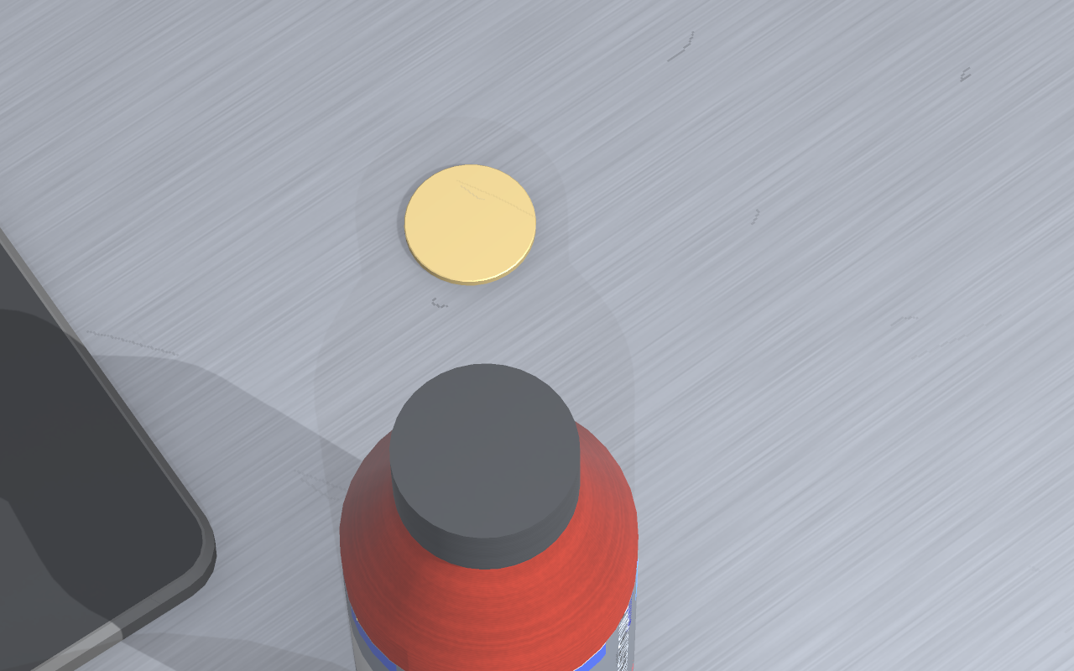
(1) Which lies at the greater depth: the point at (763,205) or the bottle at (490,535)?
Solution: the point at (763,205)
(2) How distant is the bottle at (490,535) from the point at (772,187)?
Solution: 16.9 cm
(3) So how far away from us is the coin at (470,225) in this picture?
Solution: 76.6 cm
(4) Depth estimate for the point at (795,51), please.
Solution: 78.4 cm
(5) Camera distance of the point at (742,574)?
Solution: 73.7 cm
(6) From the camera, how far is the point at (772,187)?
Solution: 77.1 cm
